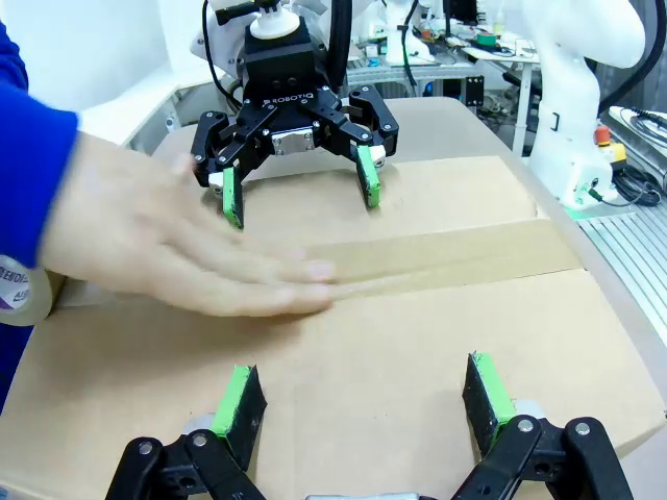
Which is the more distant of the point at (x=73, y=335) and the point at (x=43, y=232)? Answer in JSON.
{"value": "point at (x=73, y=335)"}
How do the point at (x=607, y=463) and the point at (x=403, y=31) compare, which is closer to the camera? Answer in JSON.
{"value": "point at (x=607, y=463)"}
Of the two, the point at (x=363, y=385) and the point at (x=109, y=297), which one is farther back? Answer in JSON.
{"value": "point at (x=109, y=297)"}
How far apart are the point at (x=607, y=463) and the point at (x=73, y=335) in real space, point to point in cm? Answer in JSON.
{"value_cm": 24.1}
In this picture, how far from the camera is the point at (x=356, y=408) in cm? Answer in JSON.
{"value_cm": 13.7}
